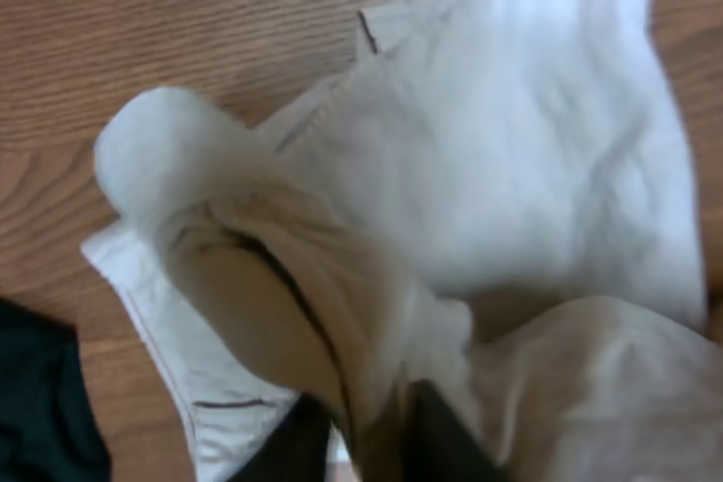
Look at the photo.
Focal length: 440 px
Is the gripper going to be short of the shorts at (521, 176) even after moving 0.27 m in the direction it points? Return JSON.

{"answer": false}

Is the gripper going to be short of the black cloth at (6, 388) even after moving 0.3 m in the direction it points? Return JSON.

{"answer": false}

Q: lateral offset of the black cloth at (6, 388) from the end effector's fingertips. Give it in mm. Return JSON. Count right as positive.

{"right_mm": -241}

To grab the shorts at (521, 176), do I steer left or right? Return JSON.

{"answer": "right"}

